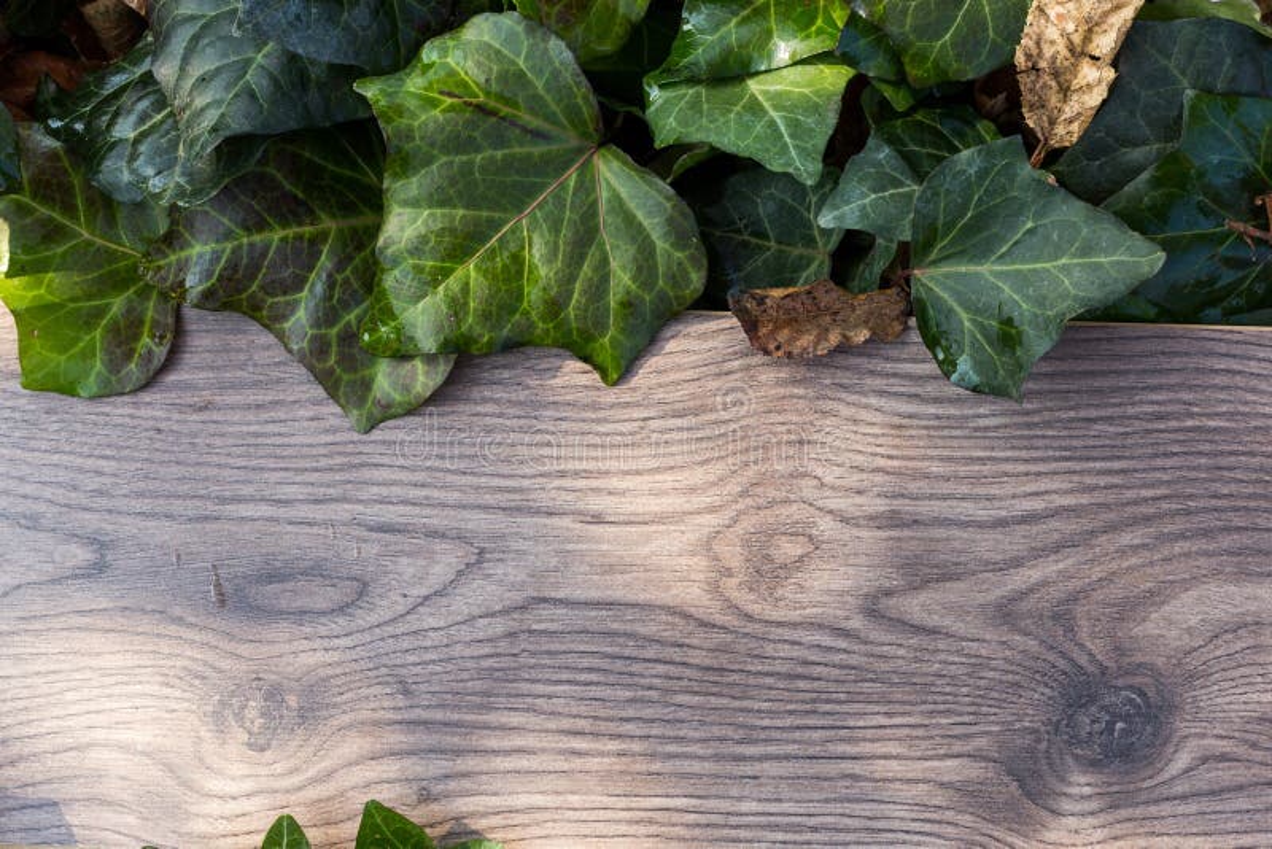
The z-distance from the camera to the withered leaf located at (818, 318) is 39 cm.
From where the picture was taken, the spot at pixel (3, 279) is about 40 cm away.
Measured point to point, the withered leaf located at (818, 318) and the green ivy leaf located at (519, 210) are 7 cm apart.
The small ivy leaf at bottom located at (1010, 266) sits 37 cm from the camera.
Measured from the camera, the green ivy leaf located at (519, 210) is 38 cm away.
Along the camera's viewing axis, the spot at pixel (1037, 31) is 38 cm out.
